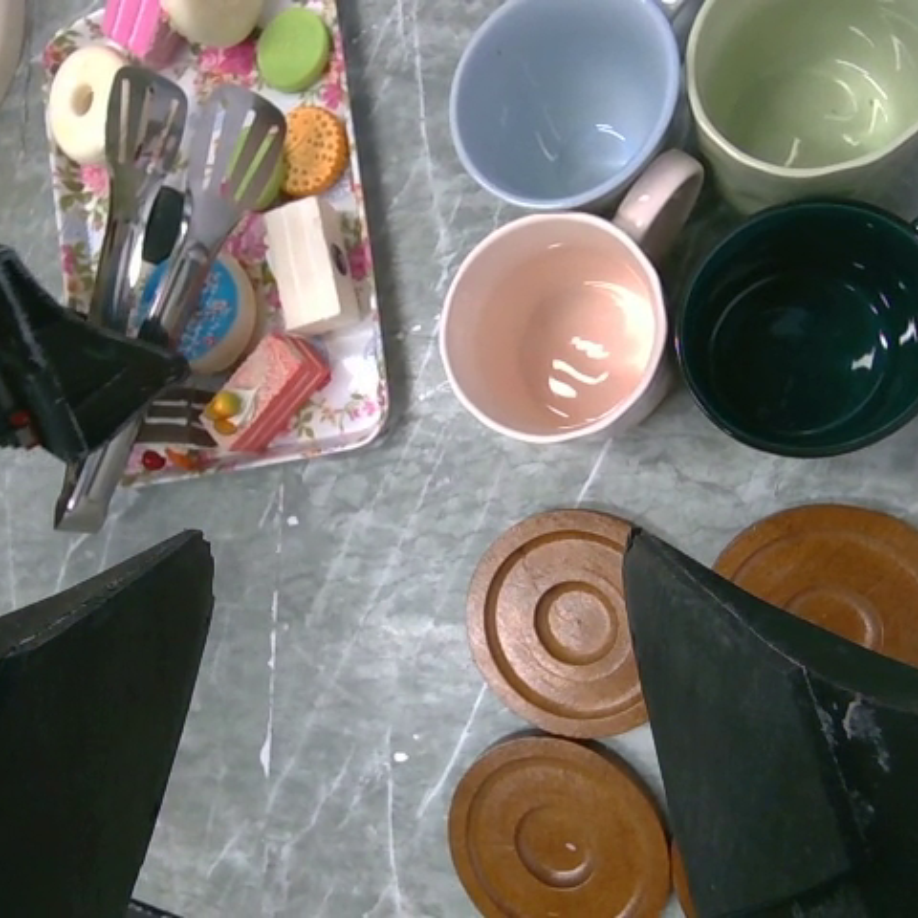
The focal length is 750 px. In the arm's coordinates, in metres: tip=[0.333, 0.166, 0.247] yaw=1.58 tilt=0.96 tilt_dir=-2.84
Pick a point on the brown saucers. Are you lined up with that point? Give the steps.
Brown saucers: at (574, 624)
Going straight down, the gripper lands at: (625, 505)
Error right in the image: about -0.024 m
Error up in the image: about -0.058 m
Image right, in the arm's axes = (cos(yaw), sin(yaw)) = (cos(1.58), sin(1.58)) = (-0.009, 1.000)
Image up, in the arm's axes = (-sin(yaw), cos(yaw)) = (-1.000, -0.009)
Move = error right * image right + error up * image up = -0.024 * (-0.009, 1.000) + (-0.058) * (-1.000, -0.009) = (0.058, -0.023) m
Goal = tip + move = (0.333, 0.166) + (0.058, -0.023) = (0.391, 0.143) m
Distance to move = sqrt(0.058^2 + (-0.023)^2) = 0.062 m
Lined up (within 0.02 m)? 0.062 >= 0.02, so no
